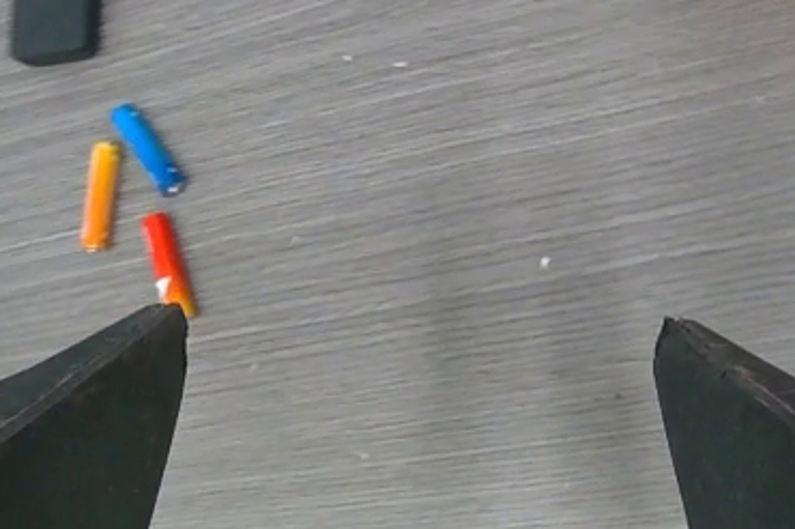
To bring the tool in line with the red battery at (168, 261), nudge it left.
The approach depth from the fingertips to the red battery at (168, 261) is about 111 millimeters.
